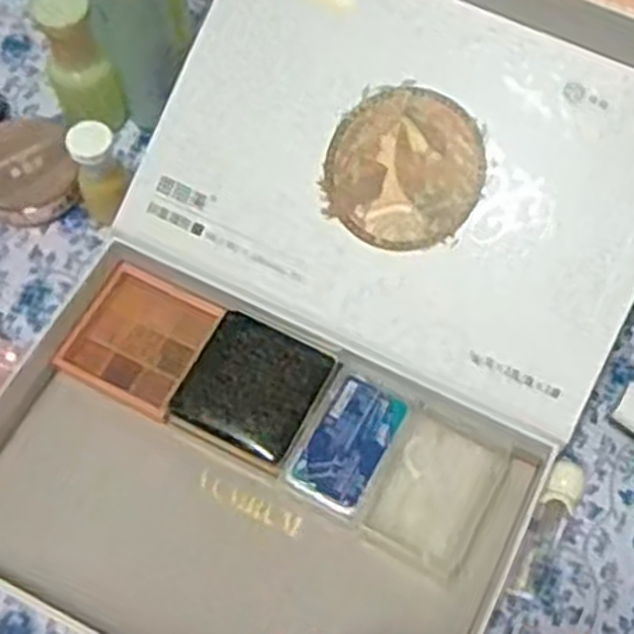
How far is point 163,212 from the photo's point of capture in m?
0.534

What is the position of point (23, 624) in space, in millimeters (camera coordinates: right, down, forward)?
(-153, 161, 490)

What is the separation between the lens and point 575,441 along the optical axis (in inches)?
20.95

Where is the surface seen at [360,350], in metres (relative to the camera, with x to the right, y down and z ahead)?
(0.024, 0.019, 0.517)

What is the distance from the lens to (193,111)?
0.533 meters

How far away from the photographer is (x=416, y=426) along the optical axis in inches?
19.97

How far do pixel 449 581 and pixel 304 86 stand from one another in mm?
280

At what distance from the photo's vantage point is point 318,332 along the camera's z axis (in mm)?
522

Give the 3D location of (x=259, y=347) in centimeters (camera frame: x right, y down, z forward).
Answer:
(-3.2, 1.8, 52.7)

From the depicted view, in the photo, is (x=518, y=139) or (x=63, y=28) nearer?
(x=518, y=139)

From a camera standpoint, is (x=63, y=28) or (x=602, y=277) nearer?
(x=602, y=277)

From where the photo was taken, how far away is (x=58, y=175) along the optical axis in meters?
0.595

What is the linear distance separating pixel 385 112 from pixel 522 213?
94 millimetres

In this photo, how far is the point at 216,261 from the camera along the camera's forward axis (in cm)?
53.2

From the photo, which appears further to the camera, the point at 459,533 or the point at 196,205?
the point at 196,205

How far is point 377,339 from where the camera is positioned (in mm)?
514

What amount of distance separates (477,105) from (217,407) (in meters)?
0.221

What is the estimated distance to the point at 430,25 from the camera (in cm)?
51.1

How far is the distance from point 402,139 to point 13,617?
12.94 inches

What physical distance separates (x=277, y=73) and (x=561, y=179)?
0.557ft

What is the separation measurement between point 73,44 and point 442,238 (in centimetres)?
25.6
